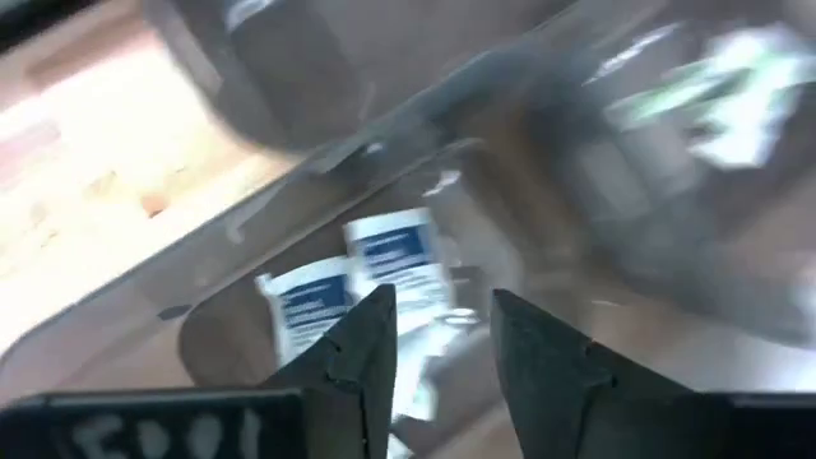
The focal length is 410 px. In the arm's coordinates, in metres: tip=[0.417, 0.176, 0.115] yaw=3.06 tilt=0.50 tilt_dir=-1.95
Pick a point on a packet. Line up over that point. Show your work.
Packet: at (307, 295)
Spot straight below the gripper: (411, 298)
Offset right in the picture ≈ -0.043 m
Offset up in the picture ≈ 0.001 m
Picture right, in the arm's axes = (cos(yaw), sin(yaw)) = (cos(3.06), sin(3.06)) = (-0.997, 0.082)
Picture up, in the arm's axes = (-sin(yaw), cos(yaw)) = (-0.082, -0.997)
Move = offset right * picture right + offset up * picture up = -0.043 * (-0.997, 0.082) + 0.001 * (-0.082, -0.997) = (0.043, -0.005) m
New position = tip + move = (0.417, 0.176) + (0.043, -0.005) = (0.460, 0.171) m
Distance to move = sqrt(0.043^2 + (-0.005)^2) = 0.043 m
Lined up before the move (within 0.02 m)? 0.043 >= 0.02, so no
